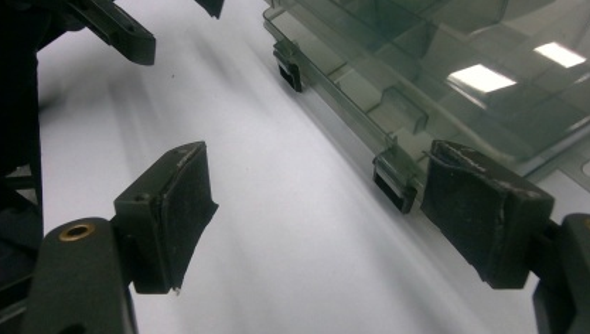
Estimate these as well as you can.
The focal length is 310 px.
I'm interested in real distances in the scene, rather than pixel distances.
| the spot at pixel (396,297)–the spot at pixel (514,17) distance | 189 millimetres |
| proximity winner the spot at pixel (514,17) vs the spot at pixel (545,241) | the spot at pixel (545,241) |
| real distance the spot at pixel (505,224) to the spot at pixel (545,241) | 8 millimetres |
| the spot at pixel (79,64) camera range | 371 millimetres |
